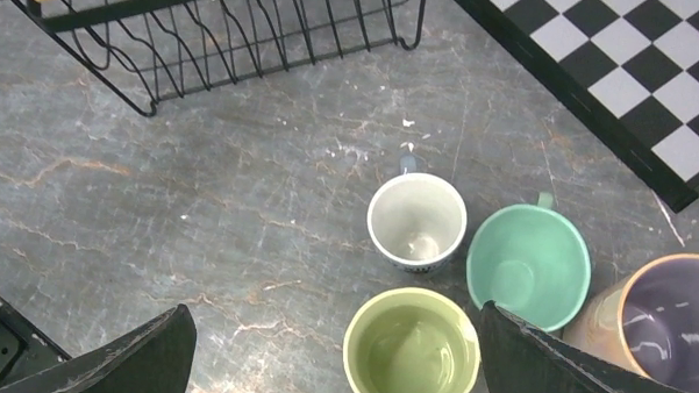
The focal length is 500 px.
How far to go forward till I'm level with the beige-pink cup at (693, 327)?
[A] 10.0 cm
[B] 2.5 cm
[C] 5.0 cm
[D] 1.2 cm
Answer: [A] 10.0 cm
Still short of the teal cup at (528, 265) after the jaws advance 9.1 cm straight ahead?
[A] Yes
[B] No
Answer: [A] Yes
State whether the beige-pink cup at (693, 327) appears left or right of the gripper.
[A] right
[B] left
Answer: [A] right
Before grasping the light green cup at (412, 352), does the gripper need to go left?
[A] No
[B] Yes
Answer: [A] No
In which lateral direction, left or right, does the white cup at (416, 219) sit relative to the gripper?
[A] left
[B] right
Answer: [B] right
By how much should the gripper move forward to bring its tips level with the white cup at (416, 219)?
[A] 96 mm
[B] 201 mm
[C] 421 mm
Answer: [B] 201 mm
